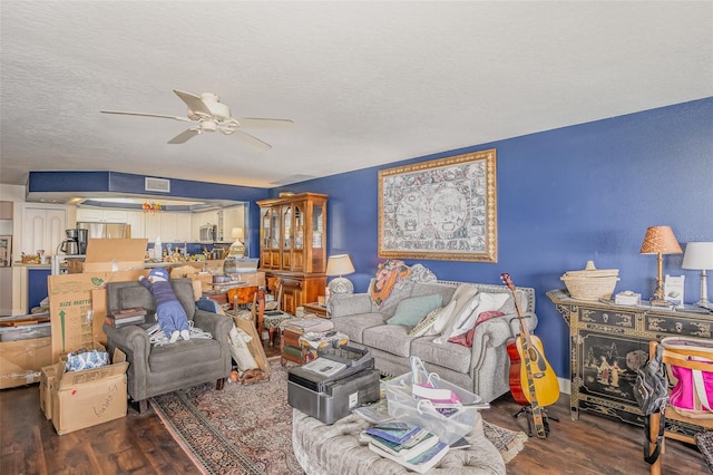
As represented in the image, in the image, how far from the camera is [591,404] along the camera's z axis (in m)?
2.72

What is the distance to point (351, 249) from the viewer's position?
17.9 feet

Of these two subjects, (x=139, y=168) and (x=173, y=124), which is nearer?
(x=173, y=124)

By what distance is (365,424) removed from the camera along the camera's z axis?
5.64 ft

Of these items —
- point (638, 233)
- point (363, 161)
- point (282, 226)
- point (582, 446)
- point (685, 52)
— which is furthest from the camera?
point (282, 226)

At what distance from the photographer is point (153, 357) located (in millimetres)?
2877

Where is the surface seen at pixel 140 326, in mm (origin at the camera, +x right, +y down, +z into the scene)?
(-1886, 775, 3207)

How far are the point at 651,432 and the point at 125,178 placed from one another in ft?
21.1

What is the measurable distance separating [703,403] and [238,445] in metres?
2.69

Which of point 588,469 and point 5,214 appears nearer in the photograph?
point 588,469

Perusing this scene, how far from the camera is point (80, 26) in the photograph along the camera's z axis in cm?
174

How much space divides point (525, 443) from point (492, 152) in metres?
2.62

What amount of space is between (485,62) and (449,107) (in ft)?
2.35

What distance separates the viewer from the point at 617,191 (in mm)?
3025

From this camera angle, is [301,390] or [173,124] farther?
[173,124]

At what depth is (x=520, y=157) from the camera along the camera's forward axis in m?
3.59

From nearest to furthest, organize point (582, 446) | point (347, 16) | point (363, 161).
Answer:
1. point (347, 16)
2. point (582, 446)
3. point (363, 161)

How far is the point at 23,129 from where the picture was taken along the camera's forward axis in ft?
11.0

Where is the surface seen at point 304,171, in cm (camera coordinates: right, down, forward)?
(-78, -99, 548)

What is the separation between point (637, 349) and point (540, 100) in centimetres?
188

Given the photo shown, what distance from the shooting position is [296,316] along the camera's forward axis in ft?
17.0

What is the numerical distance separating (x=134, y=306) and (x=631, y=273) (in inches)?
170

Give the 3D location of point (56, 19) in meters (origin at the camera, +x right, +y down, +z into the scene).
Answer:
(-1.38, -1.00, 1.68)
